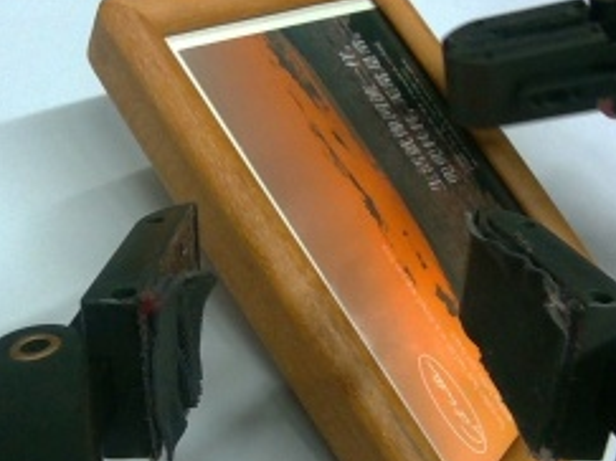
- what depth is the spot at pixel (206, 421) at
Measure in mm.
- About 146 millimetres from the camera.
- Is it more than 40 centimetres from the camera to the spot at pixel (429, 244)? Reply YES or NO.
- NO
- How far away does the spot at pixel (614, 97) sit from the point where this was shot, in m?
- 0.150 metres from the camera.
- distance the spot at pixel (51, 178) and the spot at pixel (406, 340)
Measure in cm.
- Roughly 12.3 centimetres in a straight line.
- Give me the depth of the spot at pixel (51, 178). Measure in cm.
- That's 17.6 centimetres.
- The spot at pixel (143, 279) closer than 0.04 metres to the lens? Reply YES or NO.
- NO
